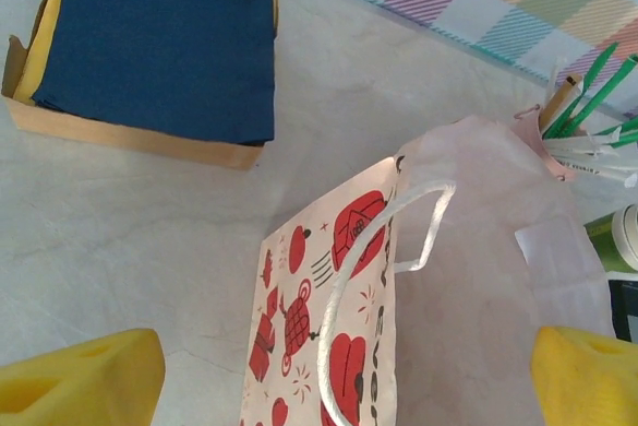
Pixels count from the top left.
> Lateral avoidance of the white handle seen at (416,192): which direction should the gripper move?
left
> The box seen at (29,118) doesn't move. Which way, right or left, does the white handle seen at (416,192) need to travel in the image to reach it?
left
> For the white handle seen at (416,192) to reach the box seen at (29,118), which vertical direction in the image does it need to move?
up
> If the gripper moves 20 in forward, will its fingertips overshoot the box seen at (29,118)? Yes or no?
Yes
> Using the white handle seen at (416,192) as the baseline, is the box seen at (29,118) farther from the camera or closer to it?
farther
